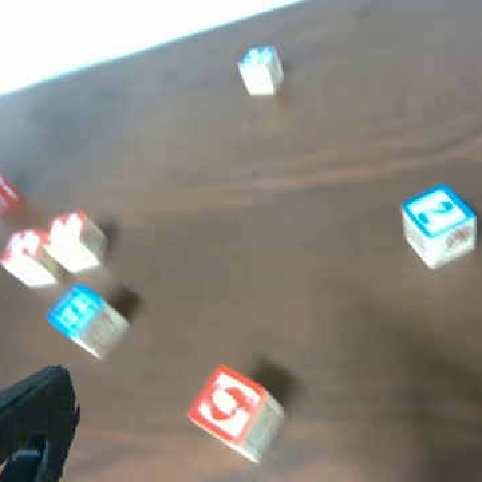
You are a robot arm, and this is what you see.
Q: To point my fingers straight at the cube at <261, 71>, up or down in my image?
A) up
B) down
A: A
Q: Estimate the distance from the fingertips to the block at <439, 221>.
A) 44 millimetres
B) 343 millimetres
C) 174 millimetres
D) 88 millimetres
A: C
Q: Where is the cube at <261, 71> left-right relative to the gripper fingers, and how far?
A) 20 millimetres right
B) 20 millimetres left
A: B
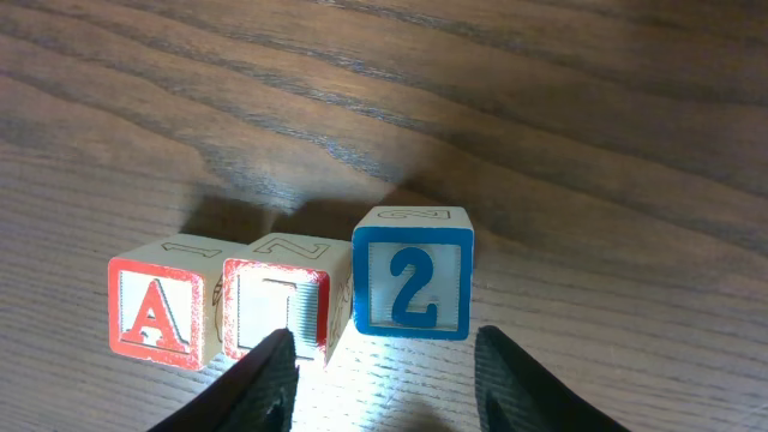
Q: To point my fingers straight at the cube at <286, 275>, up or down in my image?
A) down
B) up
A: B
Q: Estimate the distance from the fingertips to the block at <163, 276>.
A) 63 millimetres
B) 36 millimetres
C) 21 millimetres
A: A
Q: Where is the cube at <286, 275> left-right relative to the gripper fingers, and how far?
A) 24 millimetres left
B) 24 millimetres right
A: A
